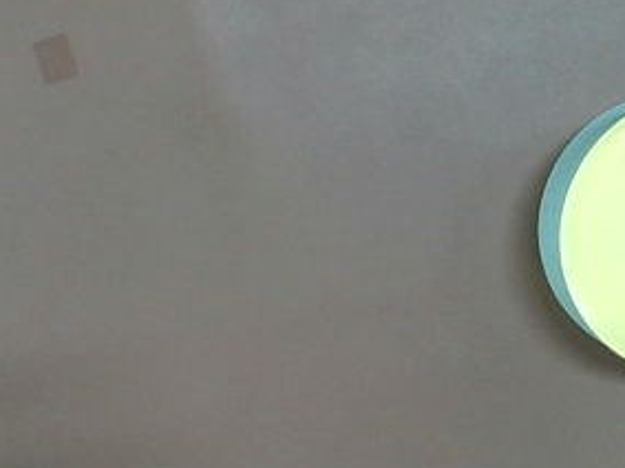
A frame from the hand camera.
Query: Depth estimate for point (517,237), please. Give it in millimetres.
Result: 605 mm
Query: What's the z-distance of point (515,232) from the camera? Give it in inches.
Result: 23.8 in
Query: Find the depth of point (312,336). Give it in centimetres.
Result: 59.1 cm
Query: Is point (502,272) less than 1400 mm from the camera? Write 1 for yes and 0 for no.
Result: 1
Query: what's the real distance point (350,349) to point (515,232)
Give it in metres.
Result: 0.137 m
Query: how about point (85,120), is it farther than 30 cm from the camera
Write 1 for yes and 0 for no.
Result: 1
